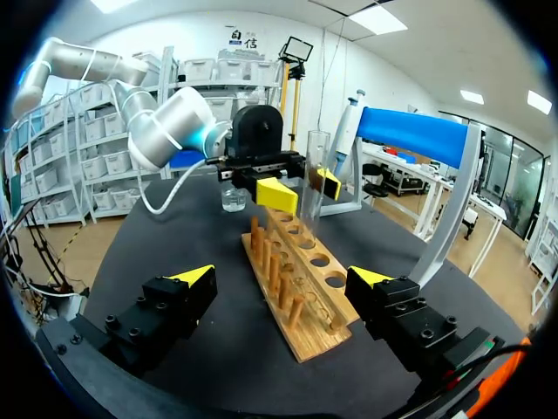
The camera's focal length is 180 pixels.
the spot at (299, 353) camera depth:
0.144 meters
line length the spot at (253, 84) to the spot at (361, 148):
1.576 meters
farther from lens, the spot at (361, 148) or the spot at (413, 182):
the spot at (413, 182)
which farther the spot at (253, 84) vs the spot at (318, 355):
the spot at (253, 84)
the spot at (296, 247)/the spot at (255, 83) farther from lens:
the spot at (255, 83)
